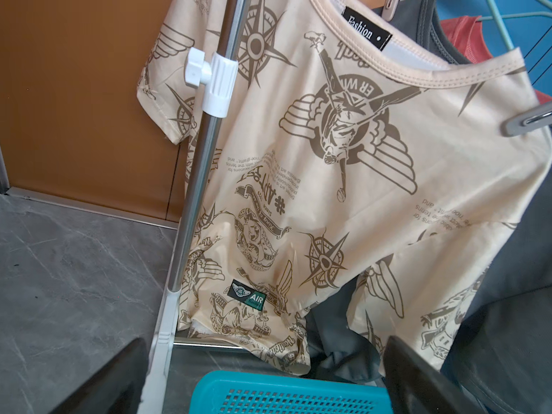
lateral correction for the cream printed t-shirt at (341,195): right
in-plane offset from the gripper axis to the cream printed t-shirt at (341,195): right by 0.087m / down by 0.024m
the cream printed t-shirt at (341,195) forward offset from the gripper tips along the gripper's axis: 0.202m
